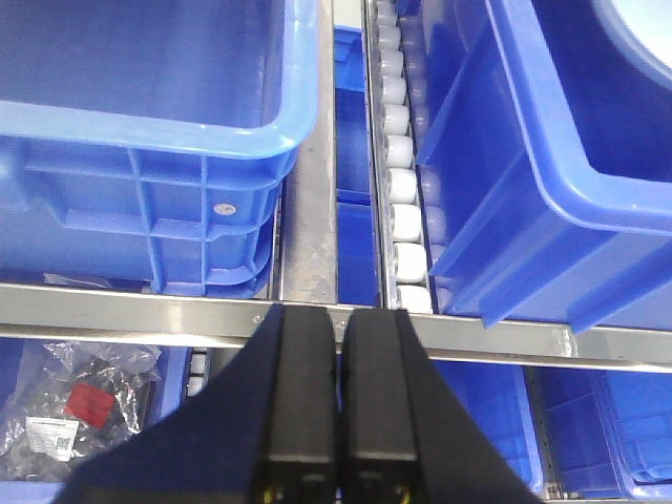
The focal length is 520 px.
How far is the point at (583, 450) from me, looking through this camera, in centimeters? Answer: 76.5 cm.
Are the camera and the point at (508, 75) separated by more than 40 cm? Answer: No.
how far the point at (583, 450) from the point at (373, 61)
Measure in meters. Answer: 0.641 m.
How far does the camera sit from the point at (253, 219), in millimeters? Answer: 256 mm.
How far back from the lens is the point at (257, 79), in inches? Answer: 17.0 in.
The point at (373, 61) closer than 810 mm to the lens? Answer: Yes.
